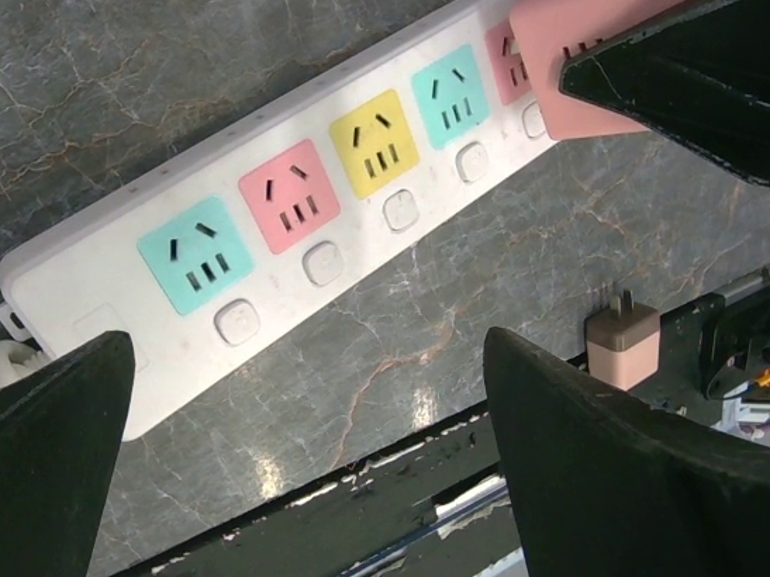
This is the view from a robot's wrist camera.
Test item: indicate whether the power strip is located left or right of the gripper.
Left.

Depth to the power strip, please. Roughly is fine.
About 22 cm.

